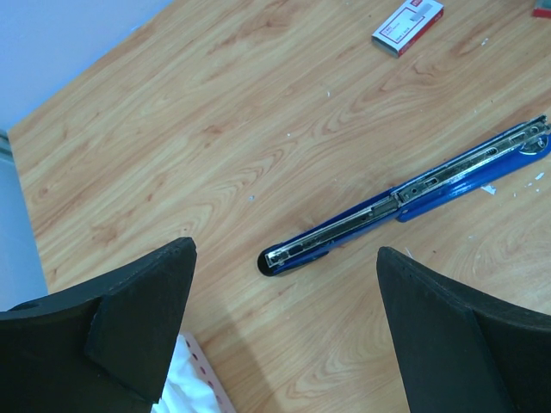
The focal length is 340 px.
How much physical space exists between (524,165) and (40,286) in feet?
1.901

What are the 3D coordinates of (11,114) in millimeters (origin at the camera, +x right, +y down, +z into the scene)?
(-420, -149, 518)

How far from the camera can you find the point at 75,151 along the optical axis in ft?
1.559

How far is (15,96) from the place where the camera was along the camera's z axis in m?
0.501

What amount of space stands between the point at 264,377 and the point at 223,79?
1.150ft

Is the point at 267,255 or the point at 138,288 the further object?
the point at 267,255

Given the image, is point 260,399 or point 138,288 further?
point 260,399

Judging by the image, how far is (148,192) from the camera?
418 mm

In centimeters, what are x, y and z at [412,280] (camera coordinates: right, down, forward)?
(4.3, 2.3, 10.9)

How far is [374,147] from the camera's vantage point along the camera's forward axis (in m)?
0.348

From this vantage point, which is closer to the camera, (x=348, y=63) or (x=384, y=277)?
(x=384, y=277)

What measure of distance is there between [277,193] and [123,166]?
220mm

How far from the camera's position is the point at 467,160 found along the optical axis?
297 mm

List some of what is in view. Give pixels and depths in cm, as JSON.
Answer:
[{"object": "closed red-and-white box", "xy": [409, 25], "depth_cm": 36.0}, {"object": "pink basket", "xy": [209, 372], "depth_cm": 32.0}, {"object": "blue stapler", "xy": [405, 194], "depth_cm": 30.0}]

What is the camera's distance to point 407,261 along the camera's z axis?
12.0cm

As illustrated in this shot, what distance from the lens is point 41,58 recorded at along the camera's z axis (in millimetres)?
476

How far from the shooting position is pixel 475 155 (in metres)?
0.296

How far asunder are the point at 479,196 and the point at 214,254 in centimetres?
26.9
